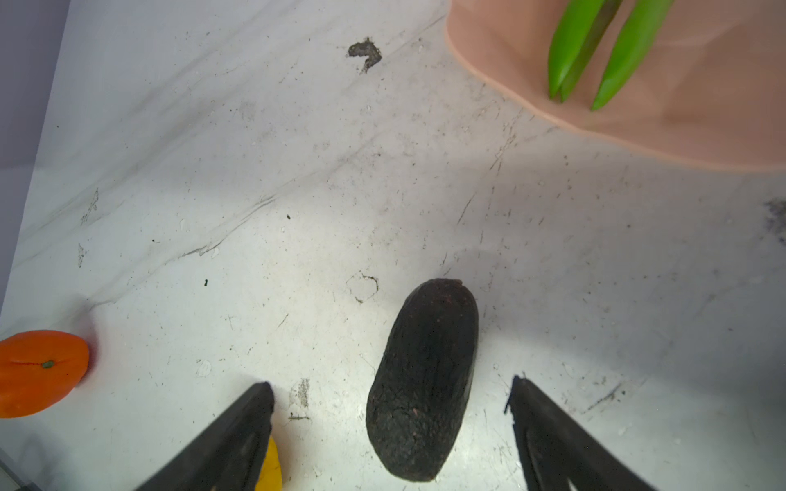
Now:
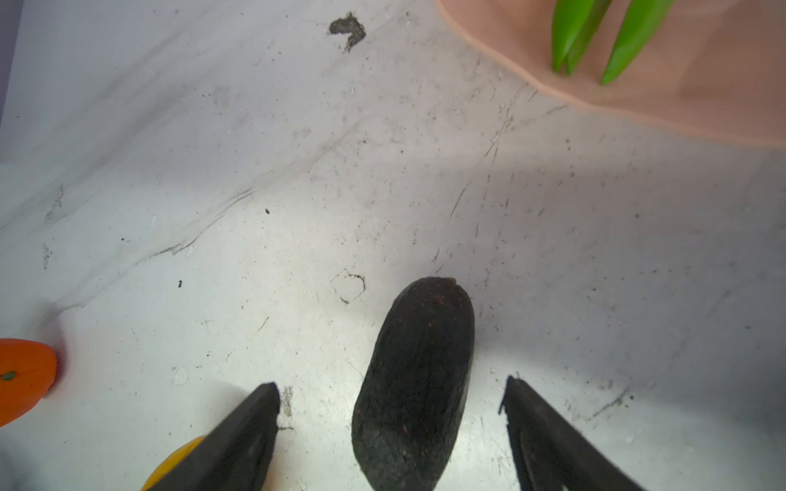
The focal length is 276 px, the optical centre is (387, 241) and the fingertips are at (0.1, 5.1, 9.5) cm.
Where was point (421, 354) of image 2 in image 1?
[430, 347]
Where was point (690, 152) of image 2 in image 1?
[676, 170]
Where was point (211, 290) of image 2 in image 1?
[235, 289]
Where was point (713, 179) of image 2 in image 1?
[697, 194]
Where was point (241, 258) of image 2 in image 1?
[263, 260]
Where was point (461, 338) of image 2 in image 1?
[466, 333]
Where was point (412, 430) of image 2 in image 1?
[421, 413]
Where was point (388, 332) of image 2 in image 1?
[400, 327]
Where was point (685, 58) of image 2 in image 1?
[670, 84]
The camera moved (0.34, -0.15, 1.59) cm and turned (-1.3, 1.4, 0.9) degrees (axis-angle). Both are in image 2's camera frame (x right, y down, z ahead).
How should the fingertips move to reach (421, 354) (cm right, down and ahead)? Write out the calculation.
Same point in image 1: (430, 347)
Lens distortion: small, but non-square pixels can throw off triangulation
Estimated depth ≈ 12.0 cm
Right of the camera ≈ 1.5 cm
Down from the camera ≈ 4.6 cm
Offset = (right, down, depth) − fingertips = (1.5, 4.6, 12.0) − (0.1, 5.1, 9.5) = (1.4, -0.5, 2.5) cm
Is that point where the fingertips would close? no
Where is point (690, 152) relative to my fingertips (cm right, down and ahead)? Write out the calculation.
Same point in image 1: (676, 170)
Lens distortion: small
Without the rotation = (676, 170) rotated by (1.3, -1.4, -0.9) degrees = (663, 161)
Parallax in x = 663 − 690 = -27 px
Pixels from centre = 663 − 387 = 276 px
Depth = (focal length × move right − pixels from centre × move ahead) ÷ parallax = (276 × 0.34 − 276 × 1.59) ÷ (-27) = (93.84 − 438.84) ÷ (-27) = -345 ÷ (-27) = 12.8 cm
Right of the camera ≈ 14.1 cm
Down from the camera ≈ -3.8 cm
Offset = (right, down, depth) − fingertips = (14.1, -3.8, 12.8) − (0.1, 5.1, 9.5) = (14.0, -8.9, 3.3) cm
Is that point where the fingertips would close? no
